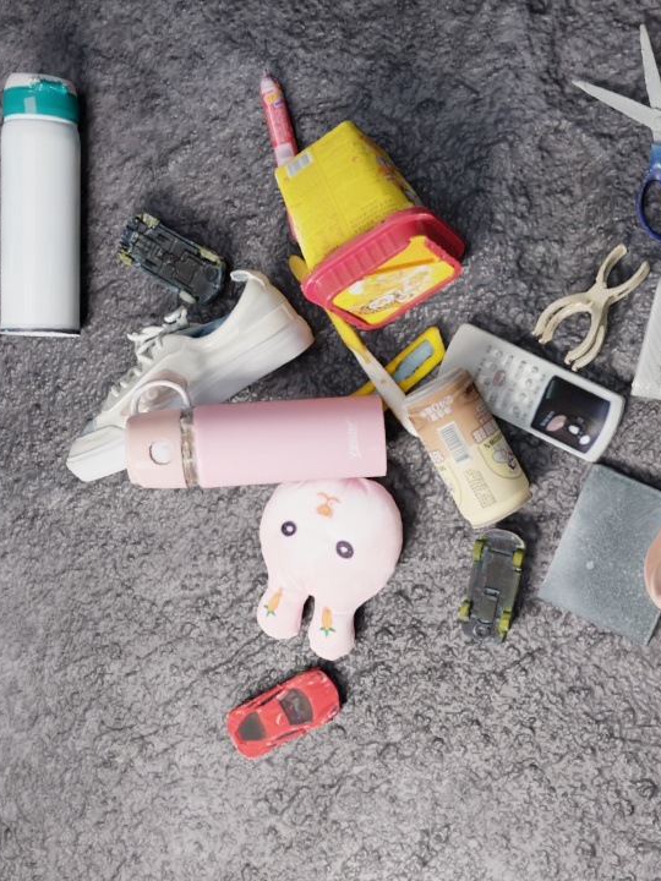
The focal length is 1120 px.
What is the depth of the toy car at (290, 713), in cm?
95.5
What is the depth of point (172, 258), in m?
0.944
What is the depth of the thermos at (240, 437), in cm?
88.2
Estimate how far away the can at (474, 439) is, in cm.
87.6
